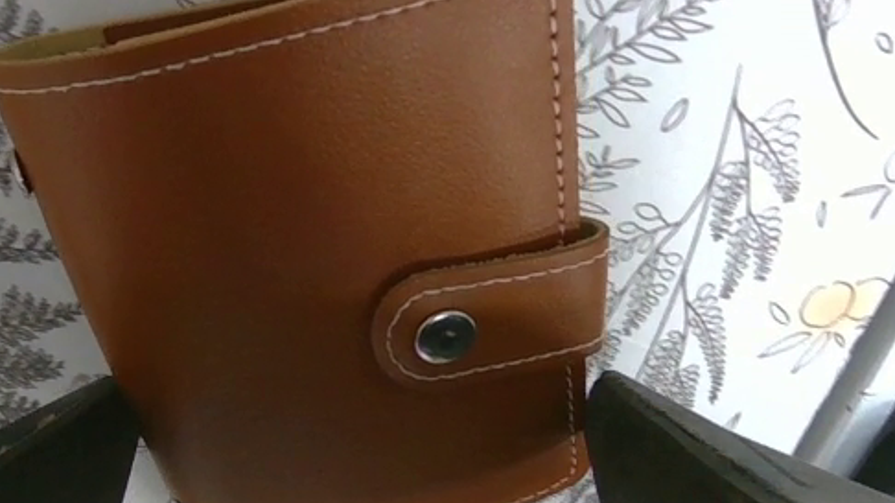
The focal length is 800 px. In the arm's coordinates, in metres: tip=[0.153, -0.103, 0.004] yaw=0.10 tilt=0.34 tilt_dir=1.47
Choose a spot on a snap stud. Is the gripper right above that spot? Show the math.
Snap stud: at (448, 330)
Where the gripper would land: (357, 390)
Gap right in the picture ≈ 0.013 m
Gap up in the picture ≈ 0.026 m
Picture right, in the arm's axes = (cos(yaw), sin(yaw)) = (cos(0.10), sin(0.10)) = (0.995, 0.100)
Picture up, in the arm's axes = (-sin(yaw), cos(yaw)) = (-0.100, 0.995)
Move = gap right * picture right + gap up * picture up = 0.013 * (0.995, 0.100) + 0.026 * (-0.100, 0.995) = (0.010, 0.027) m
Goal = tip + move = (0.153, -0.103) + (0.010, 0.027) = (0.163, -0.076) m
Distance to move = sqrt(0.010^2 + 0.027^2) = 0.029 m
Lined up (within 0.02 m)? 0.029 >= 0.02, so no
